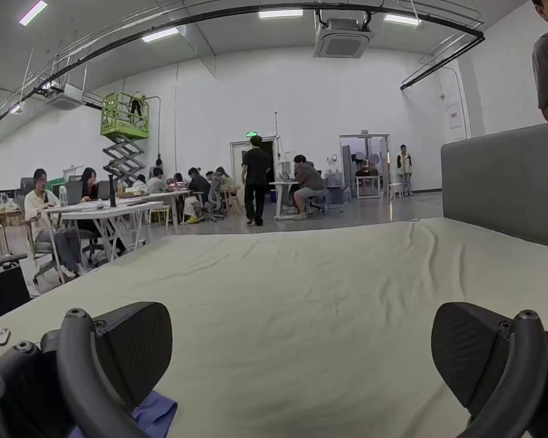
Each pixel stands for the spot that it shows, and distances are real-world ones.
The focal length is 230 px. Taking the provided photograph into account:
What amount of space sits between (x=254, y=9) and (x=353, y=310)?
14.087 feet

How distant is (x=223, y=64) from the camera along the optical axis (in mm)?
6484

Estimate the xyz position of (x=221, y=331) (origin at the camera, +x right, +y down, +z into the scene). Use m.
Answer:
(-0.126, 0.266, 0.506)

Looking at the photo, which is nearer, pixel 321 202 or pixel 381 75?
pixel 321 202

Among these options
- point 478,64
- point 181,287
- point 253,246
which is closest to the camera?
point 181,287

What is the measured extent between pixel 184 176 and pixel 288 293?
7332 mm

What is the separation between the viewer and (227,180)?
5.712 metres

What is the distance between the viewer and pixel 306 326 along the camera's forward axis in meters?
0.501

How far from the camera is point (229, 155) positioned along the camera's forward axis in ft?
22.995

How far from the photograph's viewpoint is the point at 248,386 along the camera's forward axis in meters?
0.339

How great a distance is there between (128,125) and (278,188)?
5.067 metres

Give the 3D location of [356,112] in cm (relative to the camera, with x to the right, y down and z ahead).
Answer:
(258.5, -333.8, 648.6)

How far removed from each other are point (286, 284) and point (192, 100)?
7.786 metres

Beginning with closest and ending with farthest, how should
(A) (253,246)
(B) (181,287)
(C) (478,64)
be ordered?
(B) (181,287) < (A) (253,246) < (C) (478,64)

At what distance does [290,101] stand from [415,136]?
432.8cm

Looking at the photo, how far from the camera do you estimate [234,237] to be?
1395 mm

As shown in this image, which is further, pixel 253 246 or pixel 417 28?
pixel 417 28

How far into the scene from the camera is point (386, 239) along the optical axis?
106.7 centimetres

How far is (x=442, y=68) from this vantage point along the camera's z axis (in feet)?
18.025

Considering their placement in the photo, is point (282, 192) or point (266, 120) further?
point (266, 120)

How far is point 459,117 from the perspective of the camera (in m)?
5.389

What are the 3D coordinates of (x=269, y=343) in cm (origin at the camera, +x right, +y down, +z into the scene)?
(-1.5, 26.7, 45.8)

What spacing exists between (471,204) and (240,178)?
259.20 inches
